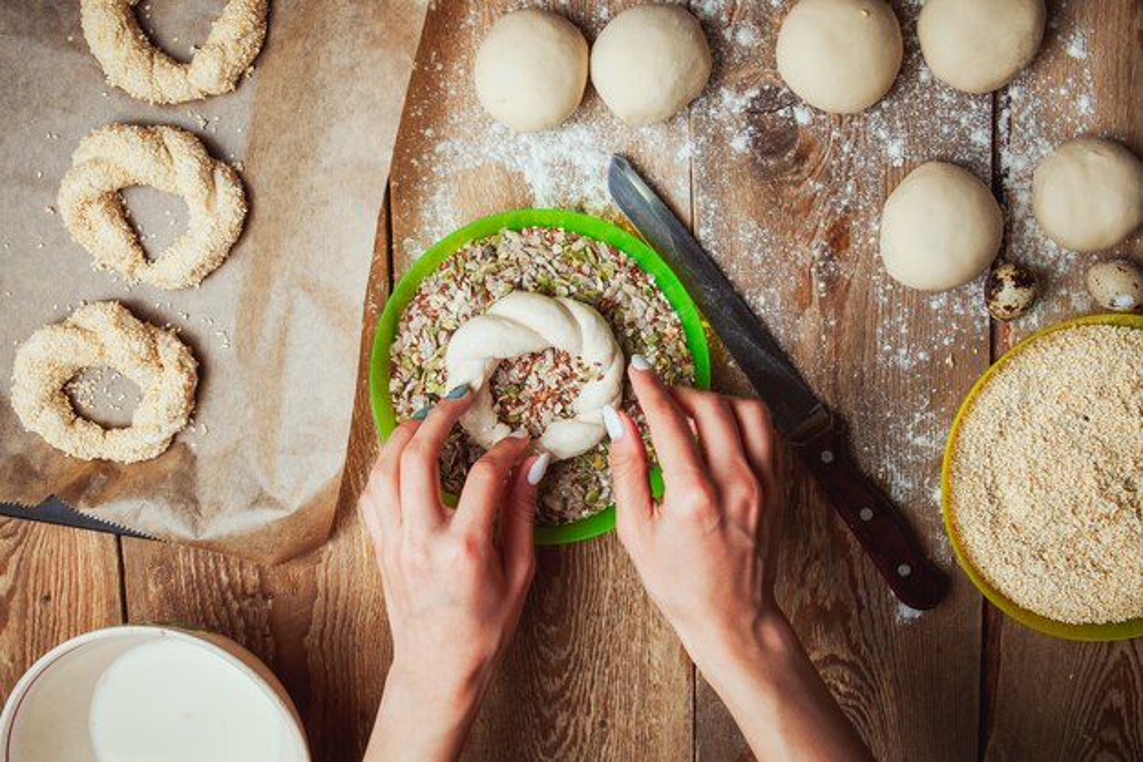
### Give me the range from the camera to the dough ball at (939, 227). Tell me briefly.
Approximately 86.0 centimeters.

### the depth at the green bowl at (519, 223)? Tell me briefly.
Estimated at 88.8 centimeters.

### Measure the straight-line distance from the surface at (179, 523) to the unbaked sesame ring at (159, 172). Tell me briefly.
Approximately 20.0 centimeters.

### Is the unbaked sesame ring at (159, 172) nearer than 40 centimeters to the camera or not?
nope

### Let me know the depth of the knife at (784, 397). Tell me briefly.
Maybe 89.1 centimeters.

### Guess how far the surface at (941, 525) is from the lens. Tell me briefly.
91.0 centimeters from the camera.

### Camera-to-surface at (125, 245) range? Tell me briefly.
Close to 89.4 centimeters.

